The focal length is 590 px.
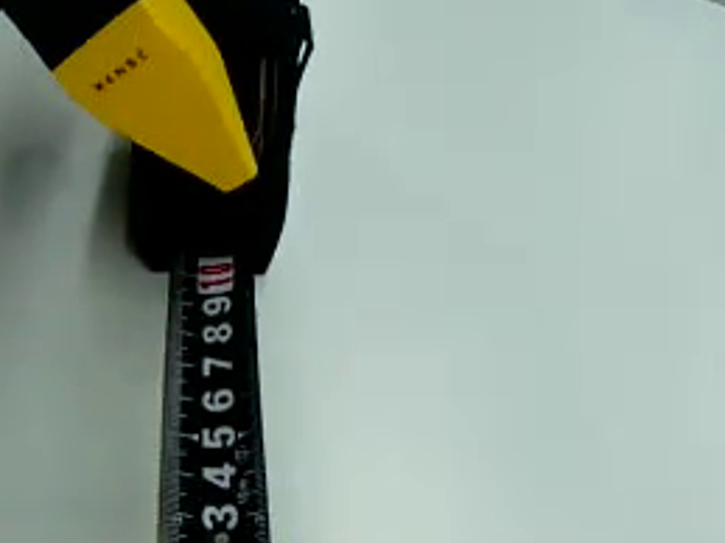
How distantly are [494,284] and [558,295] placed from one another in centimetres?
2.4

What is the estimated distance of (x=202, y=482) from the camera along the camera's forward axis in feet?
0.389

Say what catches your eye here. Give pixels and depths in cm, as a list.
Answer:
- case [253, 202]: 15.5 cm

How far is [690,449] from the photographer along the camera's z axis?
16.8 centimetres

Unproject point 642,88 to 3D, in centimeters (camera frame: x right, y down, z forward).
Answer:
(16.9, -10.8, 31.2)

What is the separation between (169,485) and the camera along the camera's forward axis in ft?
0.384

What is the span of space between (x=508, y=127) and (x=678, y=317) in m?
0.107

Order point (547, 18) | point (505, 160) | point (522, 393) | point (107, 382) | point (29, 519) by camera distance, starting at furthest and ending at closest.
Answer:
1. point (547, 18)
2. point (505, 160)
3. point (522, 393)
4. point (107, 382)
5. point (29, 519)

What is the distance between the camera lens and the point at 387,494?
14.2 centimetres

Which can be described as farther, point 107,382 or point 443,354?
point 443,354

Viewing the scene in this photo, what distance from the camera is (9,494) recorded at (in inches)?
4.76

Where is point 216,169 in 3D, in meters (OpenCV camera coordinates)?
(-0.031, -0.022, 0.124)

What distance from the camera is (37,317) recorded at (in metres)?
0.154

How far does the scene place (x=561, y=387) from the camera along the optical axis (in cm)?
17.3

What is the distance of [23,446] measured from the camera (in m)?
0.130

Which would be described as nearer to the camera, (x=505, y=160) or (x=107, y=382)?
(x=107, y=382)

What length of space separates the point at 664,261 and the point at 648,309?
3.1 centimetres

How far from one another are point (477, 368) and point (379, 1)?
0.228m
